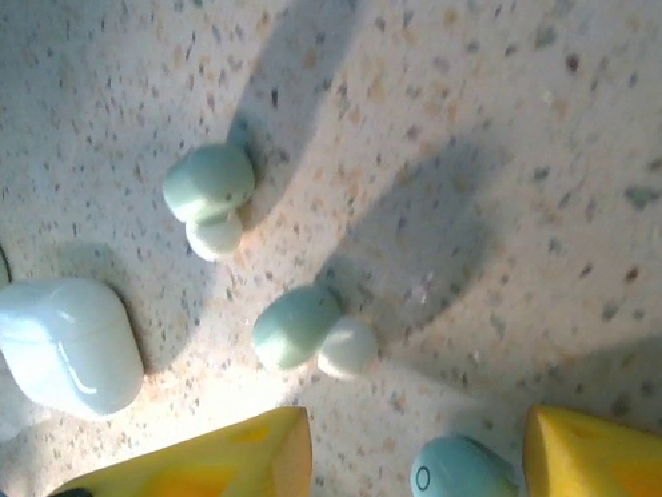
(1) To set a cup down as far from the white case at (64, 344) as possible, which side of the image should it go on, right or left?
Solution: right
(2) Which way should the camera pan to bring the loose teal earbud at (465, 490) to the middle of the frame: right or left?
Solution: right
